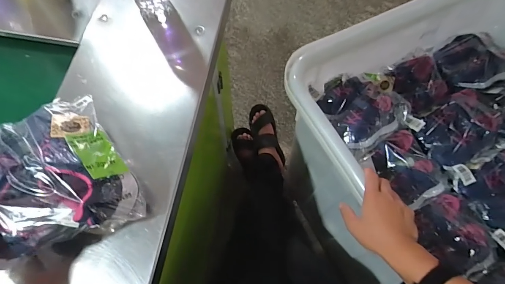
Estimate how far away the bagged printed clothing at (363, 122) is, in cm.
66.4
